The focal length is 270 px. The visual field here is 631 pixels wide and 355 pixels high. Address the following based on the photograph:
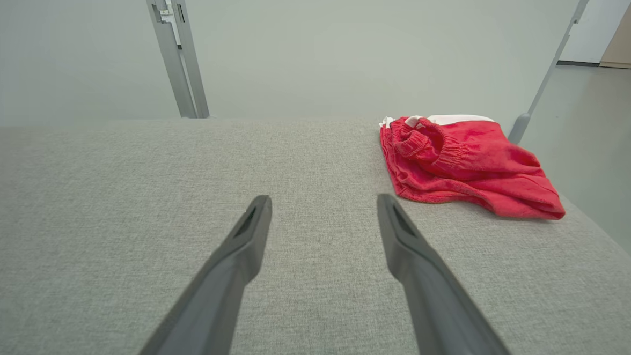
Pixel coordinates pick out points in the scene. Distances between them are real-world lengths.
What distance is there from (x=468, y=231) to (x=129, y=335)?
0.264m

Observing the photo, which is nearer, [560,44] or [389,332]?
[389,332]

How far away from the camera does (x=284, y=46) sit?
63.9 centimetres

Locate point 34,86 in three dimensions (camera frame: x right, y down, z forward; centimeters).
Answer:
(-71.0, -23.2, 62.8)

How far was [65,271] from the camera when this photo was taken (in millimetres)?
181

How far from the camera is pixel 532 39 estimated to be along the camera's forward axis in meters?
0.685

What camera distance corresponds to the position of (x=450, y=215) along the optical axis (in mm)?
246

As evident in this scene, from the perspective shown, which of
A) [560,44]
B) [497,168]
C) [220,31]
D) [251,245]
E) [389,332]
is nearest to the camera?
[251,245]

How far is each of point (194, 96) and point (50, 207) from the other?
1.737 feet

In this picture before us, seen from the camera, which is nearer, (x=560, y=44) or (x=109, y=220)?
(x=109, y=220)

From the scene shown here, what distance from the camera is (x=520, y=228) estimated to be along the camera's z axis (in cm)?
24.0

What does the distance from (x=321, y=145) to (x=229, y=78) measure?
17.87 inches

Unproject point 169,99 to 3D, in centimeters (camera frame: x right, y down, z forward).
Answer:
(-38.4, -20.6, 68.8)

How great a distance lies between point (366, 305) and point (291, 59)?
24.45 inches

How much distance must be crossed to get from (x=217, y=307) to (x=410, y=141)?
0.781ft

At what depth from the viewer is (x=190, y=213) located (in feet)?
0.755

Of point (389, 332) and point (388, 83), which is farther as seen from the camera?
point (388, 83)

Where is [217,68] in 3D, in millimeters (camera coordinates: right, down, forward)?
(-244, -272, 654)

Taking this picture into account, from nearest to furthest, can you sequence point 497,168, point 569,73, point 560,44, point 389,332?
1. point 389,332
2. point 497,168
3. point 560,44
4. point 569,73

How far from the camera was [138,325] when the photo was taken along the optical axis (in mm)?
157

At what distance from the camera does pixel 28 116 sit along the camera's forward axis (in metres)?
0.669

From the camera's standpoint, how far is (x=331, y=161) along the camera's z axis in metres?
0.308

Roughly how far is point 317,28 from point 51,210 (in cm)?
60.1
